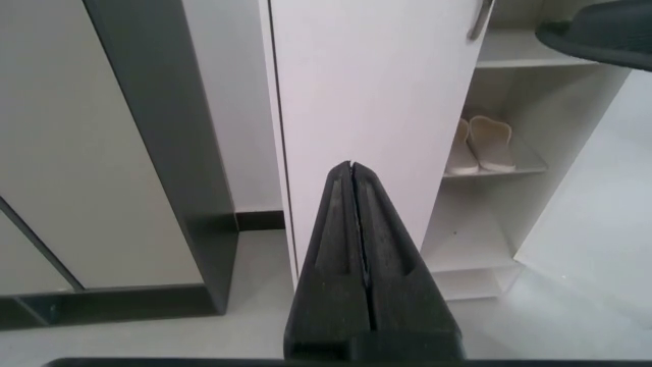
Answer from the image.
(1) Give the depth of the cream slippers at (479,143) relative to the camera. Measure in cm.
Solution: Maybe 69.9 centimetres.
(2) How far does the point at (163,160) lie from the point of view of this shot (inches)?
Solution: 20.4 inches, roughly.
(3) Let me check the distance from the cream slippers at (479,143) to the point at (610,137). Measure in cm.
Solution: My estimate is 21.8 centimetres.
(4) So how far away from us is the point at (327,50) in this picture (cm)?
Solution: Its depth is about 39.9 centimetres.
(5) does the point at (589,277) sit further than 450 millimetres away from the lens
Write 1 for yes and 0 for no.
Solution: 1
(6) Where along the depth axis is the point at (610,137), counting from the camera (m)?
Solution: Approximately 0.522 metres.
